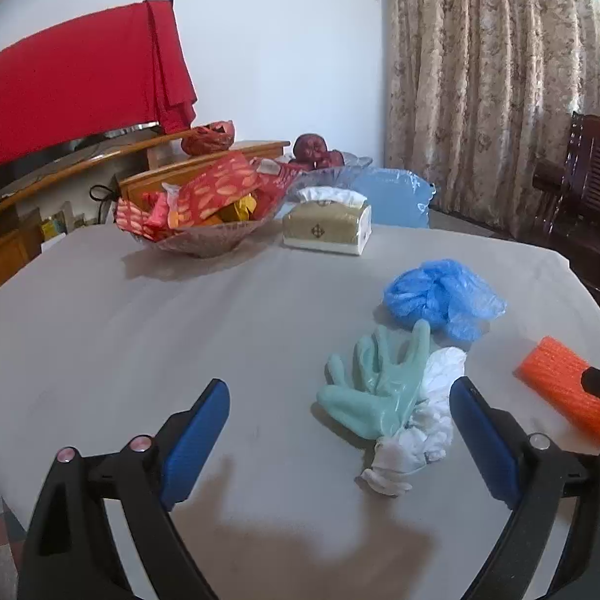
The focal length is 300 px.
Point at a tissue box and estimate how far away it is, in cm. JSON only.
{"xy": [321, 225], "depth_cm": 41.1}
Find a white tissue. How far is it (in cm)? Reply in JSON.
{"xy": [425, 439], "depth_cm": 16.4}
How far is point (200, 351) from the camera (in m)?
0.265
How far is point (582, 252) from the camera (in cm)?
90.4
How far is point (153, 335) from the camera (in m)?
0.279
